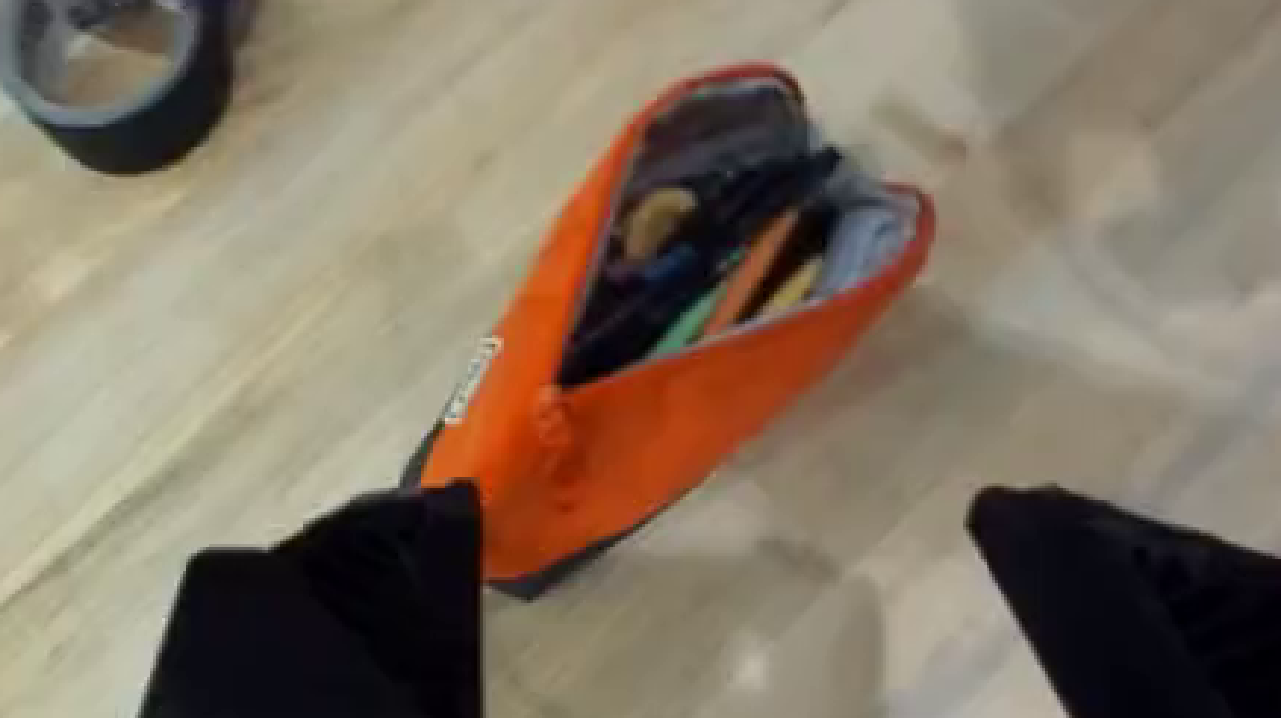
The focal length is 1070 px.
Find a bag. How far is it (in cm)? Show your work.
Location: (737, 251)
Endpoints: (545, 242), (755, 432)
Apparent span = sqrt((755 - 545)**2 + (432 - 242)**2) = 283 px
Physical span ~ 10.3 cm
Distance = focal length * physical span / apparent span = 1070 * 10.3 / 283 = 38.9 cm
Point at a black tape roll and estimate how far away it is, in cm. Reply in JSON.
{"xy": [128, 133], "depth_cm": 45.9}
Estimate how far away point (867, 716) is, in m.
0.42
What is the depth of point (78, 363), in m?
0.48
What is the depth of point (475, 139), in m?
0.48
